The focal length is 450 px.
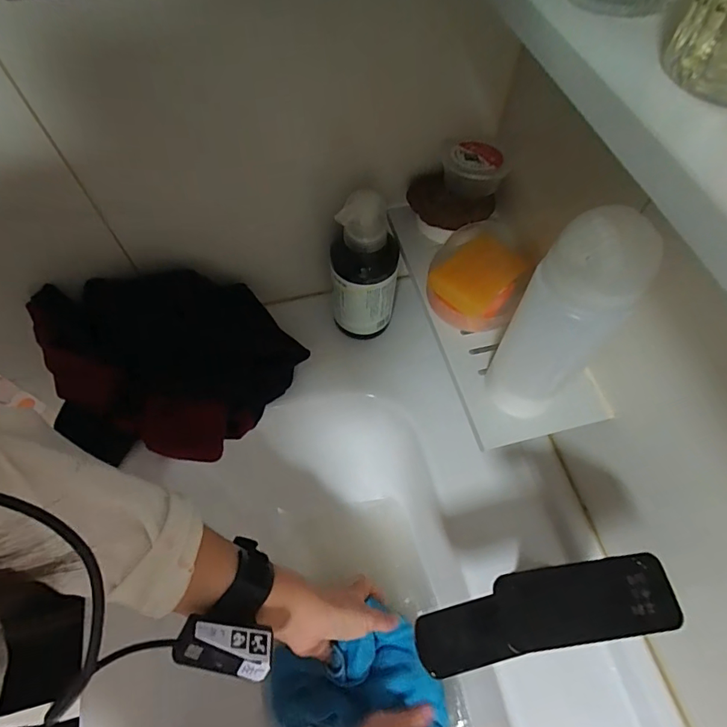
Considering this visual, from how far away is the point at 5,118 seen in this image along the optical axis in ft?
1.081

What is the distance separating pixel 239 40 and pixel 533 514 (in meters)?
0.494

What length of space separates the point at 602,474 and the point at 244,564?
32.4cm

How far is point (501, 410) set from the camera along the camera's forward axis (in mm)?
364

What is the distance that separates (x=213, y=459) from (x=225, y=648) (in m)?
0.195

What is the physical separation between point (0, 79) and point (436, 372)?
44.7 cm

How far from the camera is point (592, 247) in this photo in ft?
0.766

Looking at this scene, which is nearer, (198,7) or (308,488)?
(198,7)

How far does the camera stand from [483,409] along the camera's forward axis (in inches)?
14.71

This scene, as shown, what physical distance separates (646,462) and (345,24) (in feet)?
1.458

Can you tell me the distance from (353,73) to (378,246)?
17.1cm

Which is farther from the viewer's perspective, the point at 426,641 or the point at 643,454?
the point at 643,454

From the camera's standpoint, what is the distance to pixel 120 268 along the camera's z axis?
1.507 ft

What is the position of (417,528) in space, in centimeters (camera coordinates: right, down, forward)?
(6.7, 20.6, 56.3)

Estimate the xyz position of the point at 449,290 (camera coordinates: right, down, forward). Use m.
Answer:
(0.074, -0.062, 0.384)

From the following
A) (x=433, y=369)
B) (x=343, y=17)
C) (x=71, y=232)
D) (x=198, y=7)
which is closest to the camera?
(x=198, y=7)

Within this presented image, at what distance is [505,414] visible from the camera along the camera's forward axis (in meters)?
0.362

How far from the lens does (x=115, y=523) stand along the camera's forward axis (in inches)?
11.81

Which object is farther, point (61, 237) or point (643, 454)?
point (61, 237)

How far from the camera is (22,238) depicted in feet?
1.352

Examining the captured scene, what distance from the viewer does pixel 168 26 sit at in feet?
1.053

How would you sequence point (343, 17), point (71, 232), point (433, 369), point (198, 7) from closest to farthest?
point (198, 7) < point (343, 17) < point (71, 232) < point (433, 369)

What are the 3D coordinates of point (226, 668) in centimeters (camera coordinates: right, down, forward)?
(-10.2, 22.7, 33.4)
